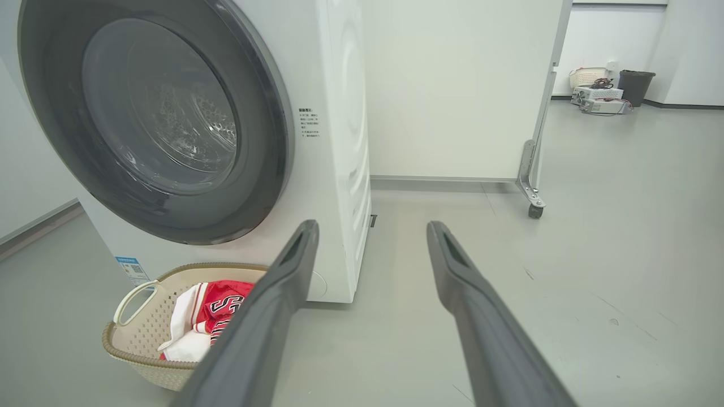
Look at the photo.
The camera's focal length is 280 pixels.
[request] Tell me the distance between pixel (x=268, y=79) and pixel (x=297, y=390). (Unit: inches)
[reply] 21.4 in
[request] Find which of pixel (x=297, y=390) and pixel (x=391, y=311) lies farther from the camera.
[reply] Pixel (x=391, y=311)
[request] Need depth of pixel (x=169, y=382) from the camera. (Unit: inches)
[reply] 18.8 in
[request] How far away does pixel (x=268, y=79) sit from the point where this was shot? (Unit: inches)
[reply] 15.1 in
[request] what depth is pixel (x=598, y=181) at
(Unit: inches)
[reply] 47.0 in
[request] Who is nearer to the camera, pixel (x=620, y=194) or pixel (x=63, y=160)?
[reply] Pixel (x=63, y=160)
